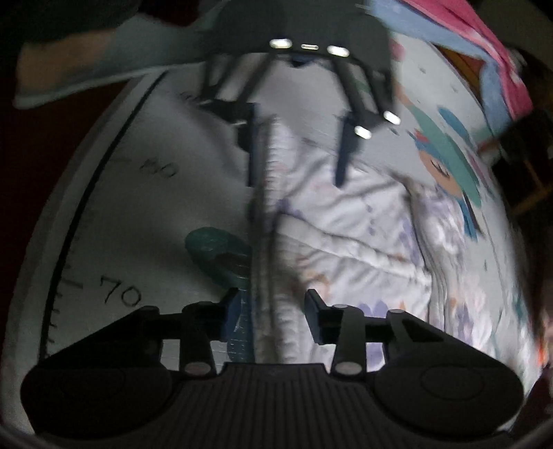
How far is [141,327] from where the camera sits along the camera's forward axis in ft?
0.242

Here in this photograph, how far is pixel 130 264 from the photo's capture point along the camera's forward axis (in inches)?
6.12

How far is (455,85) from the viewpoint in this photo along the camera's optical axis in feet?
2.312

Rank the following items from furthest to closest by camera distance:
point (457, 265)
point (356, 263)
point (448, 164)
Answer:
1. point (448, 164)
2. point (457, 265)
3. point (356, 263)

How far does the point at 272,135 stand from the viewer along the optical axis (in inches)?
8.93

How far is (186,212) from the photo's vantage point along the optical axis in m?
0.187

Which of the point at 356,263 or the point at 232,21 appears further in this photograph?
the point at 356,263

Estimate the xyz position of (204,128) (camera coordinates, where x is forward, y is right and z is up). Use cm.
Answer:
(22.7, -6.5, 10.1)

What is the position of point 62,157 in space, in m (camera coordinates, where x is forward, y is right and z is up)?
(0.155, -0.176, 0.064)

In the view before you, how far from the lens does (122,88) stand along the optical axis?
0.208 metres

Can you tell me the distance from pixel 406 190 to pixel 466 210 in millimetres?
306

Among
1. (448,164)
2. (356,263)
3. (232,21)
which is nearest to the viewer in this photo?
(232,21)

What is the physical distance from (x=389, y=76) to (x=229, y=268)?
0.191m

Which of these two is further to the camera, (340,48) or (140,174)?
(140,174)

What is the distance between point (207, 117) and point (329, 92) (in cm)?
24.6

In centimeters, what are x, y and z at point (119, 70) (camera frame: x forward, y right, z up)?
(20.6, -17.1, 18.3)

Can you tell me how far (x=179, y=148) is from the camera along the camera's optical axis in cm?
20.6

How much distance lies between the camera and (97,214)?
6.14 inches

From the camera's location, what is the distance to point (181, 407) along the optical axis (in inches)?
1.65

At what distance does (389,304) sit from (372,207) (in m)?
0.103

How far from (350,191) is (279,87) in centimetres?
18.5

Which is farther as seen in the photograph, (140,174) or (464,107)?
(464,107)

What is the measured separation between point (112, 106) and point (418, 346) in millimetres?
287
